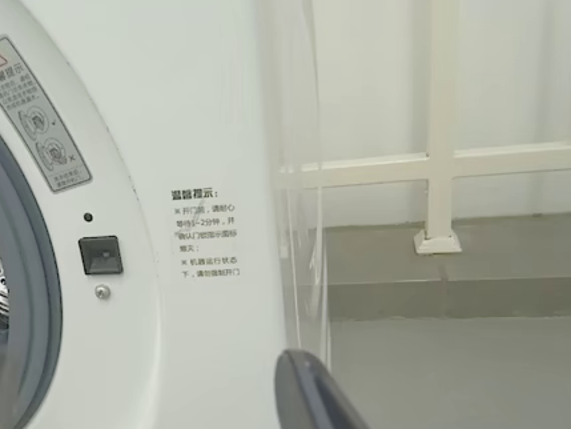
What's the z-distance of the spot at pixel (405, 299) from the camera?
108.2cm
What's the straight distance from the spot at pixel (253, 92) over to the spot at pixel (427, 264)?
86.4cm
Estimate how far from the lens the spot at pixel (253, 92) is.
28.3cm
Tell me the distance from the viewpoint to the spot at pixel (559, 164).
109.9cm
